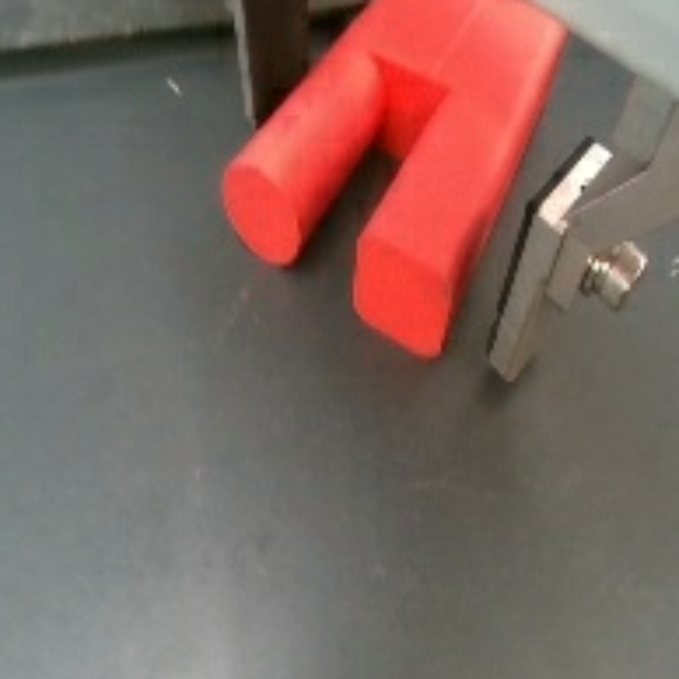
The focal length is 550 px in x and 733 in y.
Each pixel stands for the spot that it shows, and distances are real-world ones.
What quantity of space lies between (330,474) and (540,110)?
11.5cm

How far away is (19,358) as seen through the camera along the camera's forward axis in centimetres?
13.1

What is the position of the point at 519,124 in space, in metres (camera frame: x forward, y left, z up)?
(0.145, -0.049, 0.044)

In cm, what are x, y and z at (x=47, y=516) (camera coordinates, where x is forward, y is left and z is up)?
(11.4, 6.0, -2.7)

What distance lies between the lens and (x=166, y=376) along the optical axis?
5.15 inches

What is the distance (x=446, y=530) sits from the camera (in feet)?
0.380

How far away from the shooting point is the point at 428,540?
4.52 inches

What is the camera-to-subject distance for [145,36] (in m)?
0.187

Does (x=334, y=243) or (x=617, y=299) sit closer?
(x=617, y=299)

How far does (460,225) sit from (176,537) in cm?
8.0

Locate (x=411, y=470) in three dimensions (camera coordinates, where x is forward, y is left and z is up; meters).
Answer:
(0.122, -0.016, -0.022)

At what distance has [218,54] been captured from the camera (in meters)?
0.194

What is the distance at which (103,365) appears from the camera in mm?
131

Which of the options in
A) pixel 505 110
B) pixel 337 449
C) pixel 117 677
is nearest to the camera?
pixel 117 677

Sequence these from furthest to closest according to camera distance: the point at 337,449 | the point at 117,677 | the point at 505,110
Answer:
the point at 505,110 → the point at 337,449 → the point at 117,677

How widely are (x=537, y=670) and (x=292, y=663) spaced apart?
0.151 feet

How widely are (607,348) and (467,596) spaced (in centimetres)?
6.4

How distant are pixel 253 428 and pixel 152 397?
0.025m

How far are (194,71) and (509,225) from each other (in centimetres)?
11.4

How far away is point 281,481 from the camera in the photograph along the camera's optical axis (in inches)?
4.71

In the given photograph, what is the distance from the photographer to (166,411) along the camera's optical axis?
0.126 m

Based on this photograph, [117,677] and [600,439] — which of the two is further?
[600,439]
